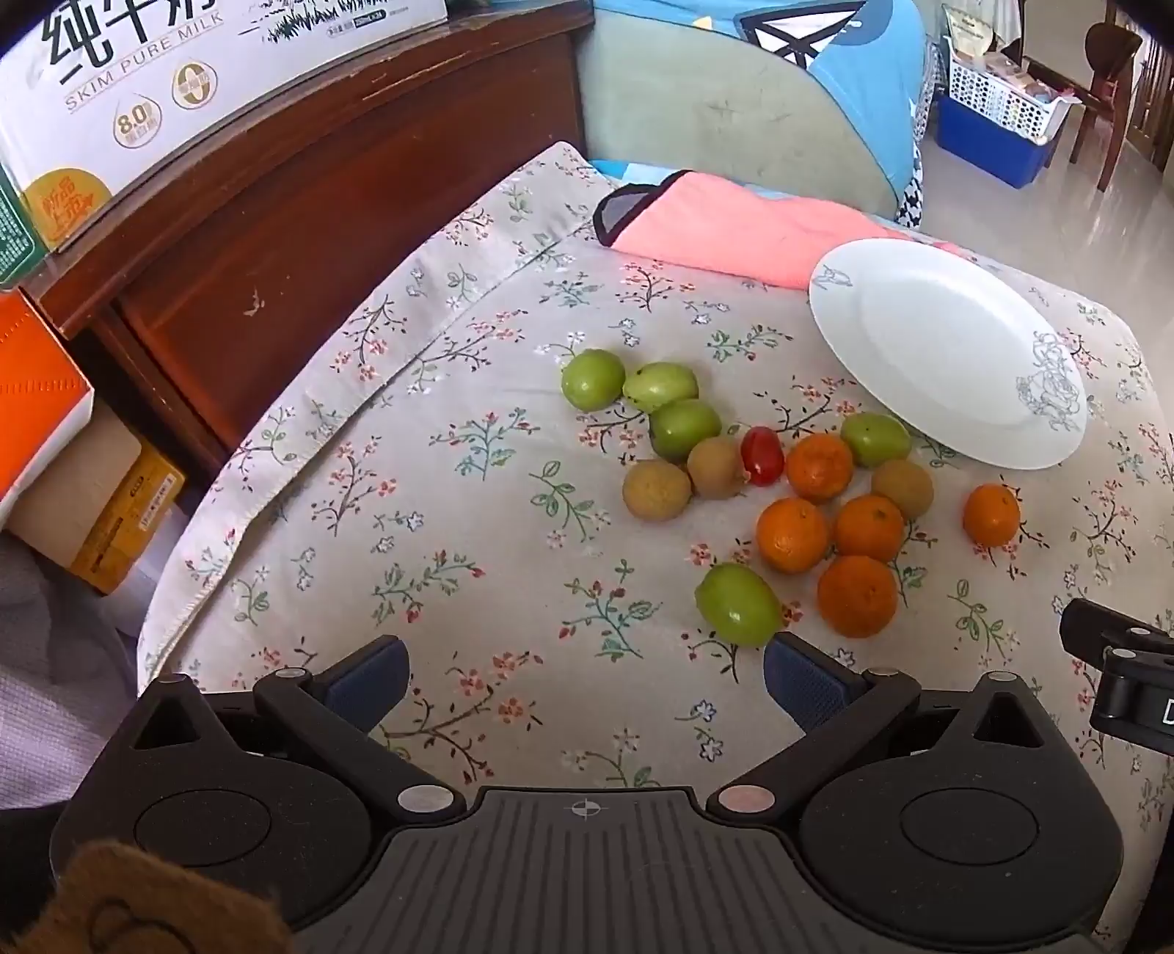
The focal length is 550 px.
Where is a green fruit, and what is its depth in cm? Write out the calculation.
Location: (735, 601)
Edge pixels: (713, 628), (764, 582)
Size in pixels = sqrt((764 - 713)**2 + (628 - 582)**2) = 69 px
Real size ~ 2.6 cm
Depth = focal length * real size / size in pixels = 550 * 2.6 / 69 = 20.7 cm
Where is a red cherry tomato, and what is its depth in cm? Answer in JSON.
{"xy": [764, 459], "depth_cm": 24.0}
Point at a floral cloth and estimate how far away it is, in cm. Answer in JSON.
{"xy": [422, 492], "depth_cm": 27.0}
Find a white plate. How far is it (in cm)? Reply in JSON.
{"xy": [931, 332], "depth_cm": 29.2}
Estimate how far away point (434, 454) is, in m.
0.28
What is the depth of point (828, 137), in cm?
36.4
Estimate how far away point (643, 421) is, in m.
0.28
